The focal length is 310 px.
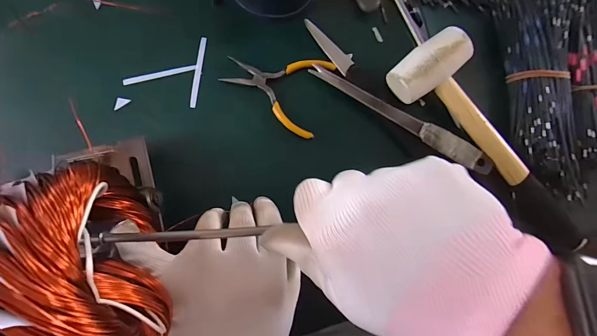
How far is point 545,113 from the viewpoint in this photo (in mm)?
313

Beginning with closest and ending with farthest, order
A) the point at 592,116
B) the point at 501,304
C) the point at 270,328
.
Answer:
the point at 501,304 < the point at 270,328 < the point at 592,116

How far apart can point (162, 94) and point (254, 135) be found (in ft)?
0.359

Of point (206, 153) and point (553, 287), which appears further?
point (206, 153)

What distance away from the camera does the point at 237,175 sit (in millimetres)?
351

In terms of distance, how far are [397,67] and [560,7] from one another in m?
0.191

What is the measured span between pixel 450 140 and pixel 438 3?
16.5 centimetres

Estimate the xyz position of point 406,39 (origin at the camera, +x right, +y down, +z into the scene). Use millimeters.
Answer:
(122, -145, 347)

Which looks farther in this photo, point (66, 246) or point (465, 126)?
point (465, 126)

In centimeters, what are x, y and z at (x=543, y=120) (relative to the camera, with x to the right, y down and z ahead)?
(24.9, -4.8, 31.3)

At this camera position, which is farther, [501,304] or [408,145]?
[408,145]

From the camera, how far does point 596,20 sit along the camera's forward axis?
0.334 meters

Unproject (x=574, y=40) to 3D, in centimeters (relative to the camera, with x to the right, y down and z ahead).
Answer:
(29.1, -13.5, 32.5)

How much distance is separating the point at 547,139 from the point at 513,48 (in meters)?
0.105

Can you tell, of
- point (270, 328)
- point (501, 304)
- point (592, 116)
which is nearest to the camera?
point (501, 304)

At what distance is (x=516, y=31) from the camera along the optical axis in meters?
0.332

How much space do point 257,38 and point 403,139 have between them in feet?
0.640

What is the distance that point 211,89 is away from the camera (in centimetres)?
33.4

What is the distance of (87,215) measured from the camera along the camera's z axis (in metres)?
0.154

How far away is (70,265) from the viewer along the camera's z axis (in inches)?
5.48

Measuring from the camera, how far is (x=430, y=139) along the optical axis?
0.315 metres

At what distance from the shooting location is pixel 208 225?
0.239 metres

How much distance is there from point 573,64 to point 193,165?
0.426 metres
